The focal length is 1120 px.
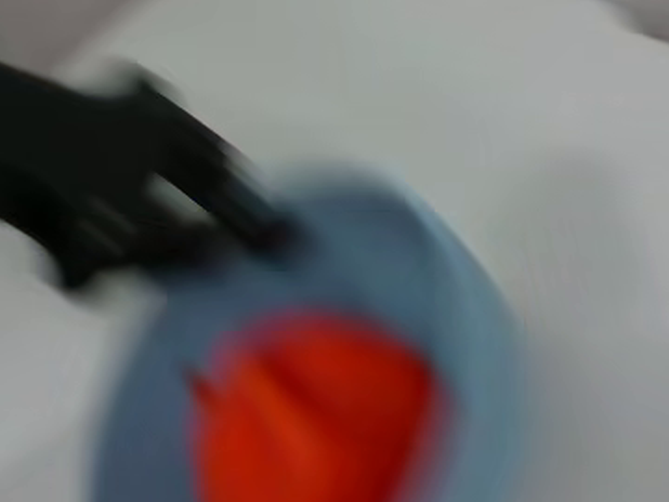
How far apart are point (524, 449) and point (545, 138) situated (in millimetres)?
185

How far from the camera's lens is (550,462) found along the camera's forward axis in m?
0.439

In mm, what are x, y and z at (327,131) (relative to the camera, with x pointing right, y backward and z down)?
(-4, -663, -71)

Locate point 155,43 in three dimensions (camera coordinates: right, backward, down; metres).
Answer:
(-0.137, -0.848, -0.158)

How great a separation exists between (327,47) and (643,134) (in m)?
0.253

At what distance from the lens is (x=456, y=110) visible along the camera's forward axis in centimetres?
62.1

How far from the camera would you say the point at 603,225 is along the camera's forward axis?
1.679 ft

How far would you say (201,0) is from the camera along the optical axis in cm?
86.3

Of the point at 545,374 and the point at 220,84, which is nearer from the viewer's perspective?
the point at 545,374

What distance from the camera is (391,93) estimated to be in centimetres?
66.0

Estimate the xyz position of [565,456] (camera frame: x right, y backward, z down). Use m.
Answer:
(0.088, -0.437, 0.078)

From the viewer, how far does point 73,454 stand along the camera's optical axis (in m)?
0.565

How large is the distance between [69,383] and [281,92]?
0.762 feet

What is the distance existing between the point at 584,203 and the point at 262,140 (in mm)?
229

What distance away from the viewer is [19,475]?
57.3 cm

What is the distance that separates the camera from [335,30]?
740 mm

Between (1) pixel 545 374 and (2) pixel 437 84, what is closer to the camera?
(1) pixel 545 374

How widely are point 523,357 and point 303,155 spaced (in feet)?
0.739

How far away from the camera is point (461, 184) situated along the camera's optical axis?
22.60 inches

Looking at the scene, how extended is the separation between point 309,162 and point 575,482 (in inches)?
11.05
